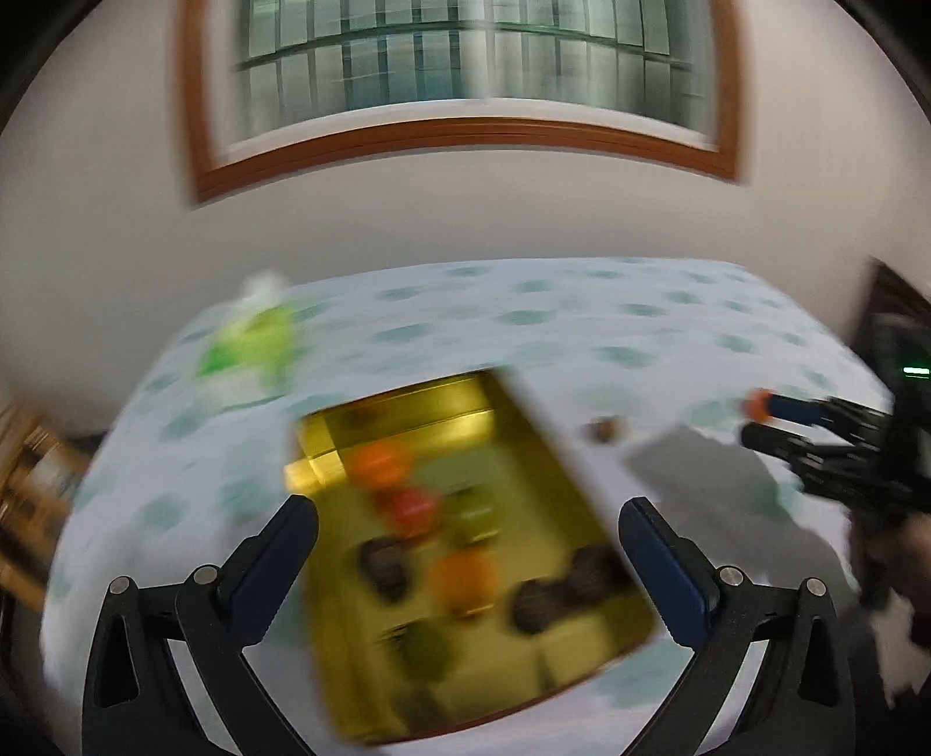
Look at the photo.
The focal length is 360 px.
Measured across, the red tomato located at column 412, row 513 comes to 3.3 cm.
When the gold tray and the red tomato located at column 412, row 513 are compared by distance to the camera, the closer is the red tomato.
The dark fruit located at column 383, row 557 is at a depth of 19.5 cm.
